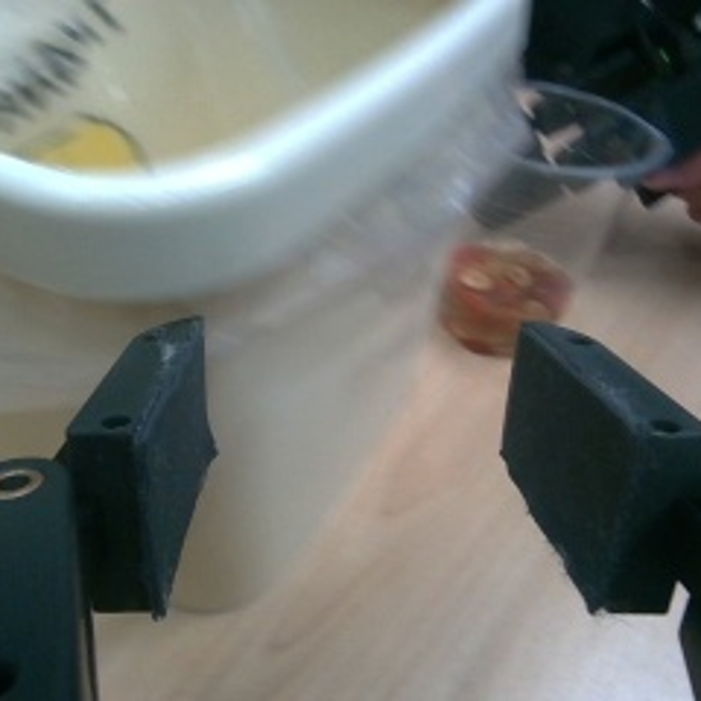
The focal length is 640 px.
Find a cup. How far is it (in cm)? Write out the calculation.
Location: (506, 278)
Endpoints: (478, 352), (603, 101)
Size in the image = √((603 − 478)² + (352 − 101)²) = 280 px
Real size ≈ 11.9 cm
Depth = focal length × real size / size in the image = 640 × 11.9 / 280 = 27.2 cm
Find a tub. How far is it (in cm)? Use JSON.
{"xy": [124, 191], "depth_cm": 8.7}
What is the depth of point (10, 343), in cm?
11.7
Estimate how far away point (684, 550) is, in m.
0.073
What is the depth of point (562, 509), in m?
0.088
